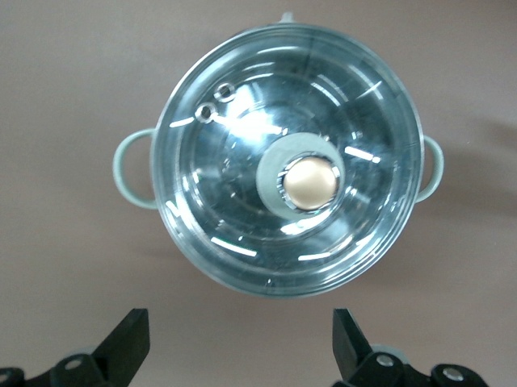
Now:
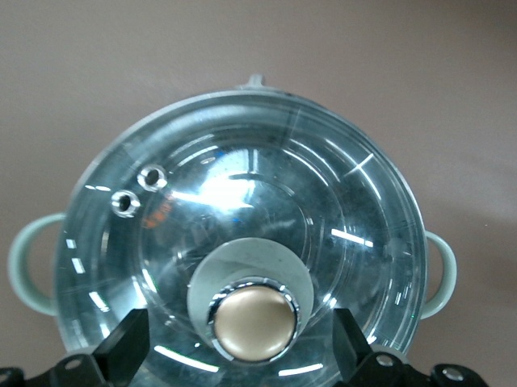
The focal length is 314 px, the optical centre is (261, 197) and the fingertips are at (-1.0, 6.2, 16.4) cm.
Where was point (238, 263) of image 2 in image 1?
[292, 150]
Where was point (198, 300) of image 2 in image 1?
[266, 177]
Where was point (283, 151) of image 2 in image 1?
[304, 80]
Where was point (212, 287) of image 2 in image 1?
[275, 167]
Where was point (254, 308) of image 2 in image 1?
[311, 171]
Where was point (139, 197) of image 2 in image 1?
[217, 106]
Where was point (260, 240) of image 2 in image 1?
[306, 134]
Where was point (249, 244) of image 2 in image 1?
[298, 137]
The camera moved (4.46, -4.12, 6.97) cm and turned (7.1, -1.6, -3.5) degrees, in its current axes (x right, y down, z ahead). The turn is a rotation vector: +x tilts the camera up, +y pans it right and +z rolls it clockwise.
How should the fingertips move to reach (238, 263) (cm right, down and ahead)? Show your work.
Match in image 1: (292, 150)
Lens distortion: small
Without the rotation = (292, 150) rotated by (-7.1, 1.6, 3.5) degrees = (302, 191)
Disparity in y = 191 - 263 = -72 px
Pixels from centre = 191 - 197 = -6 px
Depth = (focal length × move down - pixels from centre × move ahead) / disparity = (314 × (-4.12) - (-6) × 6.97) / (-72) = (-1293.68 - (-41.82)) / (-72) = -1251.86 / (-72) = 17.4 cm
Right of the camera = (x - centre x) × depth / focal length = (238 - 261) × 17.4 / 314 = -1.3 cm
Down from the camera = (y - centre y) × depth / focal length = (263 - 197) × 17.4 / 314 = 3.7 cm
From the fingertips = (right, down, depth) - fingertips = (-1.3, 3.7, 17.4) - (-1.0, 6.2, 16.4) = (-0.3, -2.5, 1.0) cm
Would the fingertips close on that exact spot? no
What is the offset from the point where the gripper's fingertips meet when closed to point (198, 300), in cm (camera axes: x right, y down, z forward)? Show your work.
Match in image 1: (266, 177)
Lens distortion: small
Without the rotation = (266, 177) rotated by (-7.1, 1.6, 3.5) degrees = (275, 217)
Disparity in y = 217 - 300 = -83 px
Pixels from centre = 217 - 197 = 20 px
Depth = (focal length × move down - pixels from centre × move ahead) / disparity = (314 × (-4.12) - 20 × 6.97) / (-83) = (-1293.68 - 139.4) / (-83) = -1433.08 / (-83) = 17.3 cm
Right of the camera = (x - centre x) × depth / focal length = (198 - 261) × 17.3 / 314 = -3.5 cm
Down from the camera = (y - centre y) × depth / focal length = (300 - 197) × 17.3 / 314 = 5.7 cm
From the fingertips = (right, down, depth) - fingertips = (-3.5, 5.7, 17.3) - (-1.0, 6.2, 16.4) = (-2.5, -0.5, 0.9) cm
Would the fingertips close on that exact spot? maybe
